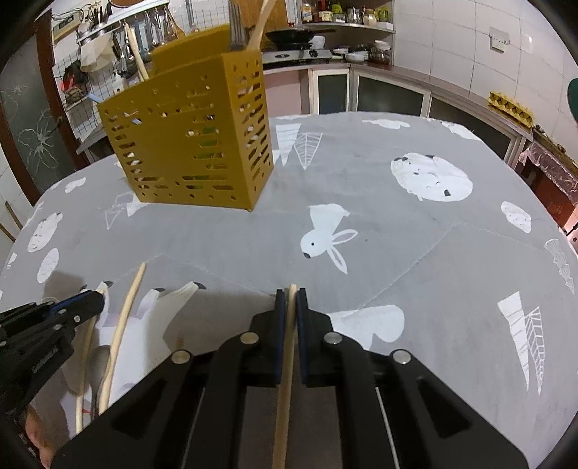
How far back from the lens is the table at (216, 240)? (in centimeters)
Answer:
Roughly 17.0 cm from the viewpoint.
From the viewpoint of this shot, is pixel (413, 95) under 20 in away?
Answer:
No
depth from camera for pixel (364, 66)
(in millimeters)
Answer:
Depth: 978 mm.
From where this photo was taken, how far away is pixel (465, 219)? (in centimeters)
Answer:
I'd estimate 16.4 cm.
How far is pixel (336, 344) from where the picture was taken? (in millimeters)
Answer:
Maybe 72 mm.
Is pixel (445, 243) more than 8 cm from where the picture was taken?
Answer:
Yes
